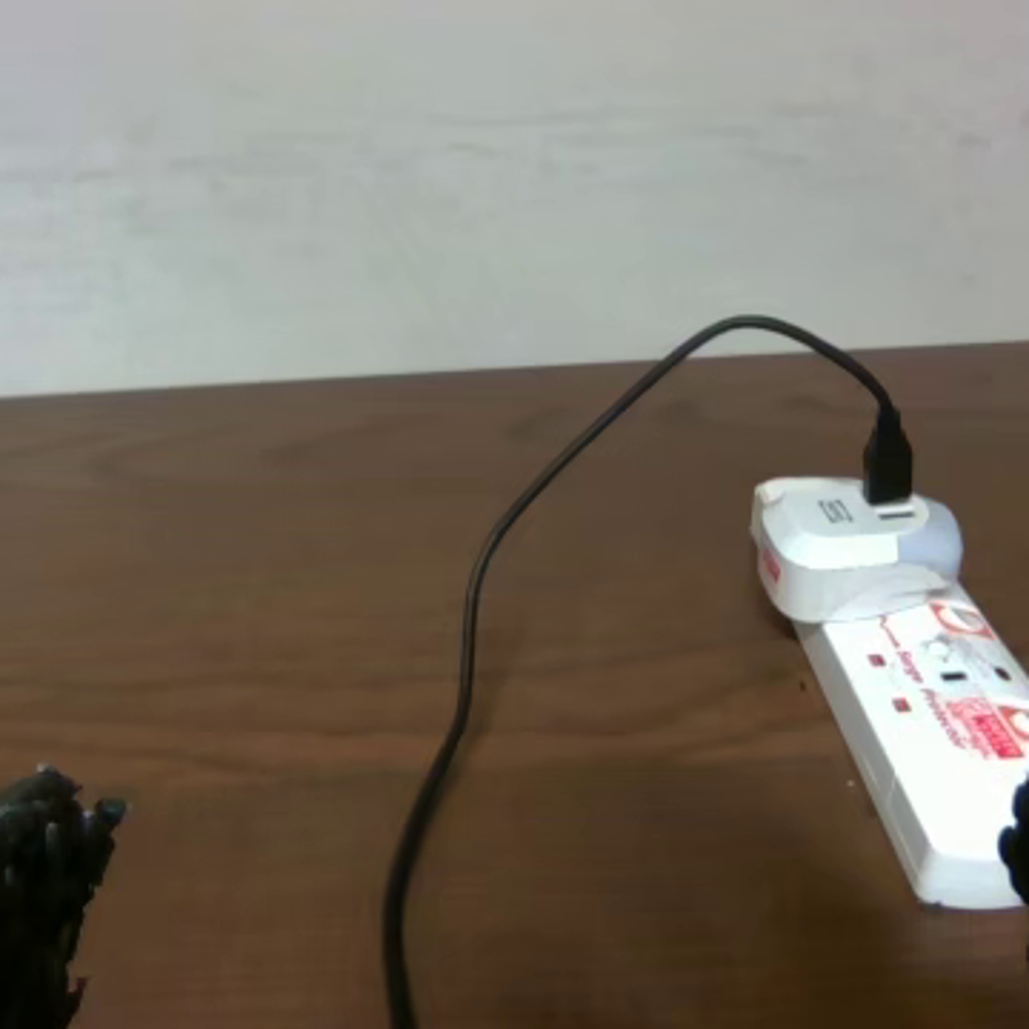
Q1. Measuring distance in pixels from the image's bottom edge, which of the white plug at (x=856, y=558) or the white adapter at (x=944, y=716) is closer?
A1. the white adapter

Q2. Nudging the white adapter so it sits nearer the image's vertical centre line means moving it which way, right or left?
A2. left

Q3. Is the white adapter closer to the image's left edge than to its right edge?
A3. no

